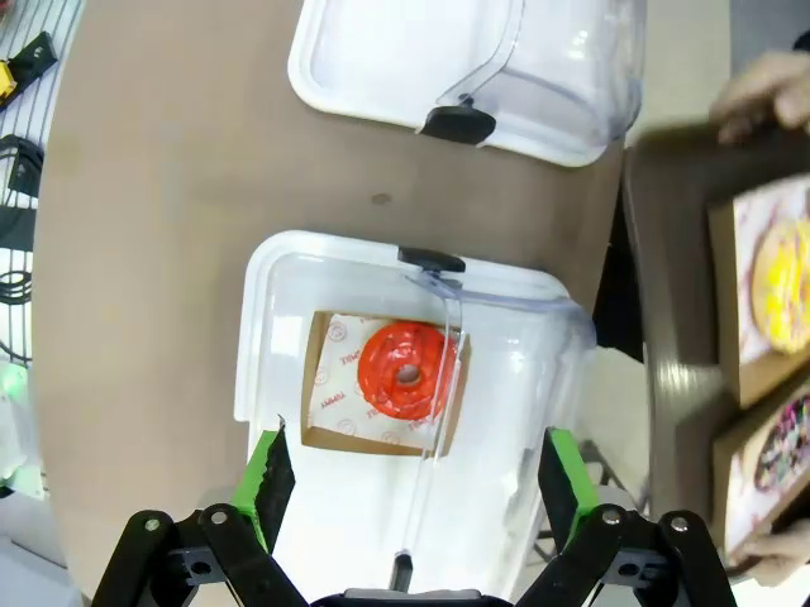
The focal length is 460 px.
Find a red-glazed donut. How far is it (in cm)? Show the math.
Pixel: (400, 344)
Edges: (391, 416), (407, 321)
Size in pixels = sqrt((407 - 391)^2 + (416 - 321)^2) = 96 px
Real size: about 8.9 cm
Distance = focal length * real size / size in pixels = 460 * 8.9 / 96 = 42.6 cm
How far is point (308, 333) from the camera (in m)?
0.41
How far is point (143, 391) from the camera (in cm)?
40.8
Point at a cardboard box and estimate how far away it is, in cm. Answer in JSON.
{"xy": [313, 436], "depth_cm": 41.8}
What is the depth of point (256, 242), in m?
0.40
